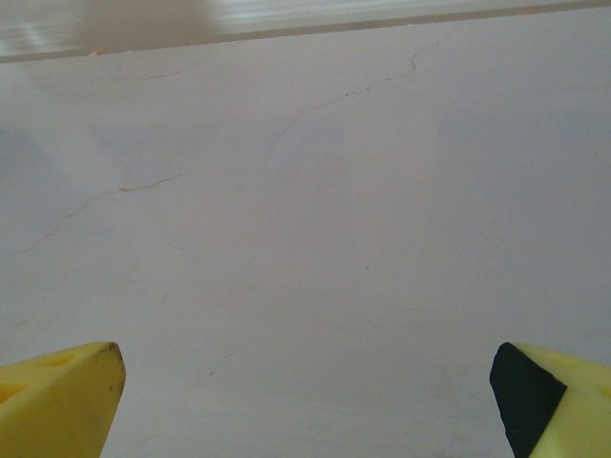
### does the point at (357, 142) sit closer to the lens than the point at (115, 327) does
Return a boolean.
False

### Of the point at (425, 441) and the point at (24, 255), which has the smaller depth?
The point at (425, 441)

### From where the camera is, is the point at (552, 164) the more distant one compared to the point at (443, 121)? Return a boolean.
False

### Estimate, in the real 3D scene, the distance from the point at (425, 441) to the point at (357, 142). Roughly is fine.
Roughly 19 cm

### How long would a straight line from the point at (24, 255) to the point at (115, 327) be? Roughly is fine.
Roughly 10 cm

